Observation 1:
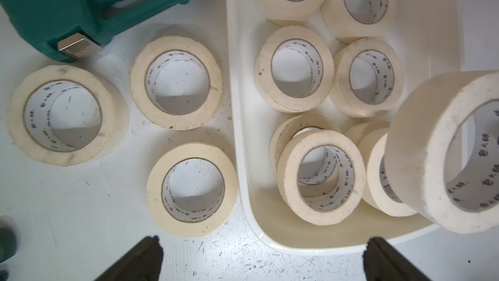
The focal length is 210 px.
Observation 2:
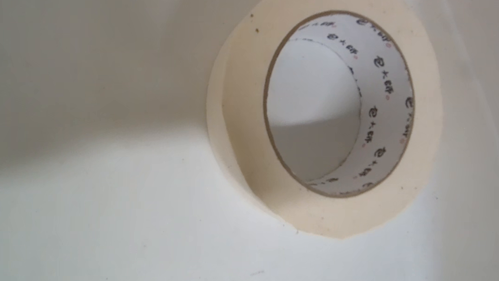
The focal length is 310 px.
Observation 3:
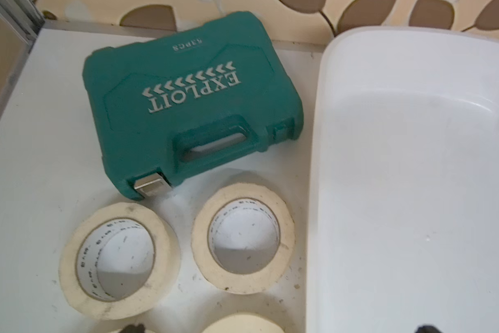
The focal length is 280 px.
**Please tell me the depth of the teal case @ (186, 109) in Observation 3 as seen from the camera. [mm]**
The depth is 335 mm.

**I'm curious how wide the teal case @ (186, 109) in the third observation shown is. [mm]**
237 mm or so.

